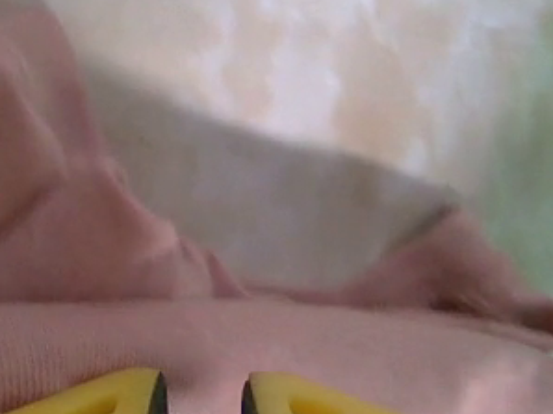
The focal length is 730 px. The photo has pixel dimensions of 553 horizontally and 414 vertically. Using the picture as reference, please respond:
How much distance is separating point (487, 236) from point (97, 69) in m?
0.180

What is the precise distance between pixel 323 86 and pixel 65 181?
81 millimetres

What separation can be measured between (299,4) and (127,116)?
54 millimetres

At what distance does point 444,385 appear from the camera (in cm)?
17.3

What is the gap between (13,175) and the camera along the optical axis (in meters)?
0.112

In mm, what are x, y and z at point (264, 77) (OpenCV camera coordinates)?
(-3, -29, 163)

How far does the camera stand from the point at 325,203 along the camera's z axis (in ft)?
0.628

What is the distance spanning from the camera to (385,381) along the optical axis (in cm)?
15.8

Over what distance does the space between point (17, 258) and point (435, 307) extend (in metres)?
0.146

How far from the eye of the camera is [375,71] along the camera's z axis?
0.644ft

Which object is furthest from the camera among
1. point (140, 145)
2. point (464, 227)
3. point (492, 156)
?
point (492, 156)

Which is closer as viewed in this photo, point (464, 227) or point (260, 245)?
point (260, 245)

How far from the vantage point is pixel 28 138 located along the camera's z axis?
0.112 m

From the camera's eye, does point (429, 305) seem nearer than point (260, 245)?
No

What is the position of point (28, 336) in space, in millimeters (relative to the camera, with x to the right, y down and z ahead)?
(-34, 18, 100)

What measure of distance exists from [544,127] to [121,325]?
22.3 cm

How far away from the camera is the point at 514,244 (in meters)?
0.291

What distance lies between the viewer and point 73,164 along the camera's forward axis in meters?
0.121

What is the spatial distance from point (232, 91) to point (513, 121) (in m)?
0.145

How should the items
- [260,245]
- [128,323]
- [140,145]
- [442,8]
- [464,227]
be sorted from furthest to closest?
[464,227] → [442,8] → [260,245] → [140,145] → [128,323]

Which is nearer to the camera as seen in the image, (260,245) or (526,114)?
(260,245)

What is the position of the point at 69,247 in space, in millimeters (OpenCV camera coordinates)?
(-35, 7, 121)

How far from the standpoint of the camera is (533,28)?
0.265 metres
